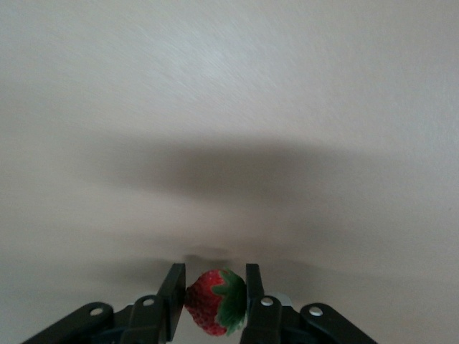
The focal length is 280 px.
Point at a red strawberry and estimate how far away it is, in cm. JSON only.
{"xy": [216, 299], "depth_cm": 13.5}
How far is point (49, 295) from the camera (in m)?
0.174
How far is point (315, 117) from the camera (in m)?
0.150
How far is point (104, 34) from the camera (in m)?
0.142
